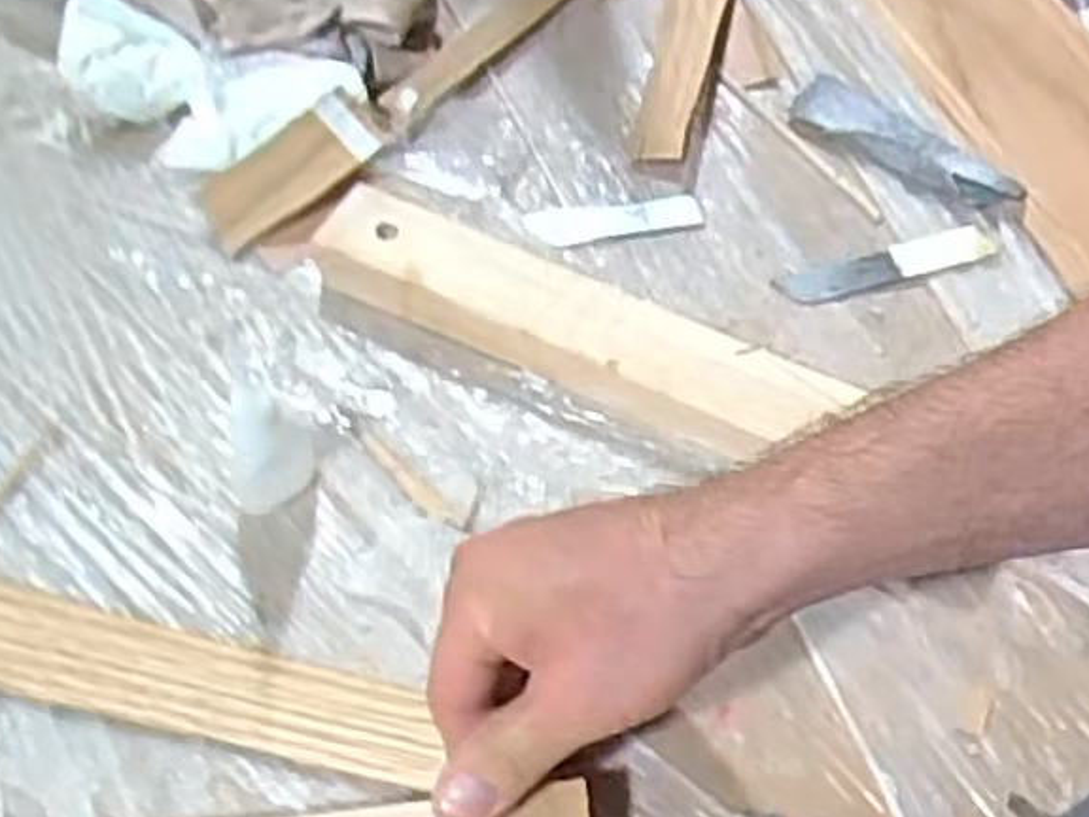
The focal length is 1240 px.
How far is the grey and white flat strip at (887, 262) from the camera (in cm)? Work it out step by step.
Endpoints: (786, 297), (998, 237)
Physical size ≈ 10.1 cm
Size in pixels = sqrt((998 - 786)^2 + (297 - 237)^2) = 220 px
Distance from the camera = focal length * physical size / size in pixels = 1240 * 10.1 / 220 = 56.9 cm
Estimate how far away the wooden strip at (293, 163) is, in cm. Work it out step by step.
Endpoints: (209, 231), (378, 111)
Physical size ≈ 9.3 cm
Size in pixels = sqrt((378 - 209)^2 + (231 - 111)^2) = 207 px
Distance from the camera = focal length * physical size / size in pixels = 1240 * 9.3 / 207 = 55.7 cm
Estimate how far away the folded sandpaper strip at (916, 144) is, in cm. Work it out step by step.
Endpoints: (796, 94), (1017, 205)
Physical size ≈ 11.7 cm
Size in pixels = sqrt((1017 - 796)^2 + (205 - 94)^2) = 247 px
Distance from the camera = focal length * physical size / size in pixels = 1240 * 11.7 / 247 = 58.7 cm
